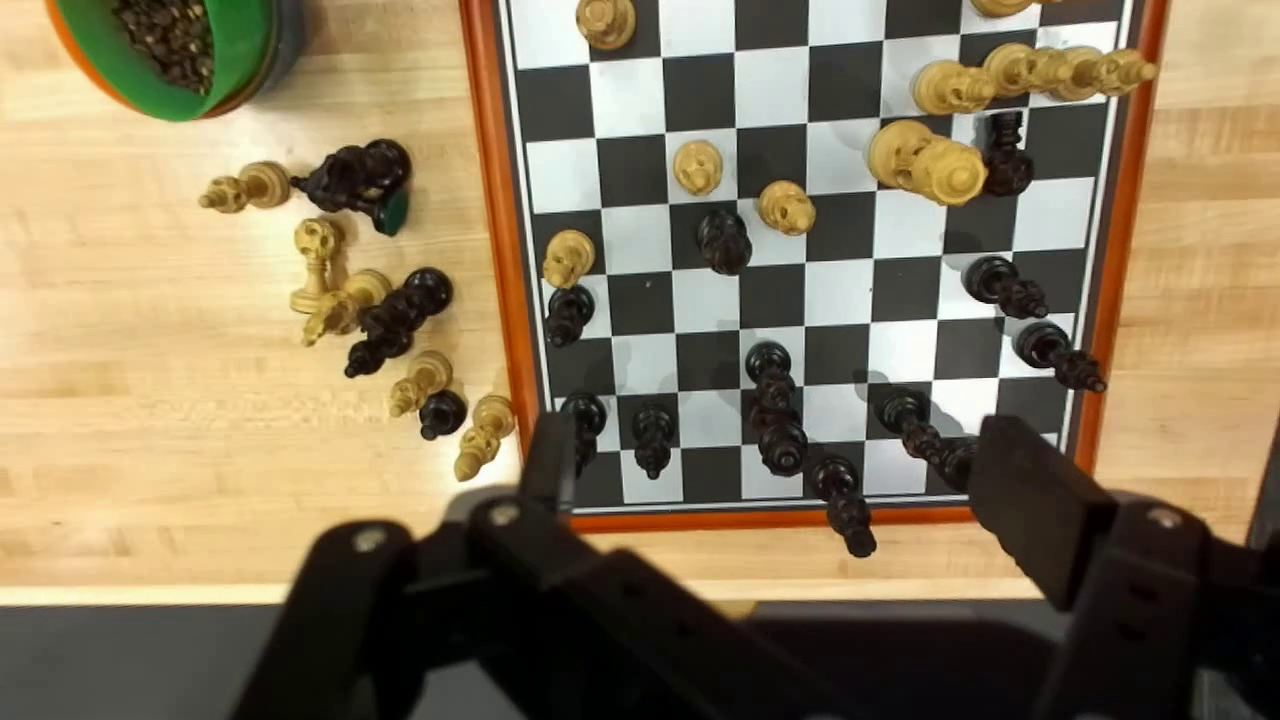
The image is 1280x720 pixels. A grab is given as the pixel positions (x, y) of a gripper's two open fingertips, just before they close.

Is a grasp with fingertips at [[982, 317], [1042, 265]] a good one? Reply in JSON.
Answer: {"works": true}

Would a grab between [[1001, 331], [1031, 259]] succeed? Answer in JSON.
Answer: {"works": true}

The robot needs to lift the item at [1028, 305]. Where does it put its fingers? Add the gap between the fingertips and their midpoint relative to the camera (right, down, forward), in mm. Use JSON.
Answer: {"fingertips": [[984, 350], [1043, 235]], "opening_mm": 67, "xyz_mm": [199, -36, 392]}

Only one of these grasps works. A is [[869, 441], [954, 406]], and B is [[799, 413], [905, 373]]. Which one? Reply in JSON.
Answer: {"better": "A", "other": "misses"}

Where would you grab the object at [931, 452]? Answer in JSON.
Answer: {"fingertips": [[888, 436], [937, 417]]}

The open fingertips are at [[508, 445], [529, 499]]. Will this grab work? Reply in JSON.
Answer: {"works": false, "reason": "misses"}

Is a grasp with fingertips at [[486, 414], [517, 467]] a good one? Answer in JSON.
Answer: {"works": false, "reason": "slips"}

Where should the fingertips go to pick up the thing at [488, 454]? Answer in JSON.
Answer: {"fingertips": [[464, 421], [490, 475]]}

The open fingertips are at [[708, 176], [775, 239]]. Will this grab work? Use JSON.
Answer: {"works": false, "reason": "slips"}

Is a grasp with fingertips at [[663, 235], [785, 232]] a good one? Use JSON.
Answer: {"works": false, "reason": "blocked"}

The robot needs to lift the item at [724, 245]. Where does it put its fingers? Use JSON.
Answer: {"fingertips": [[683, 251], [764, 226]]}

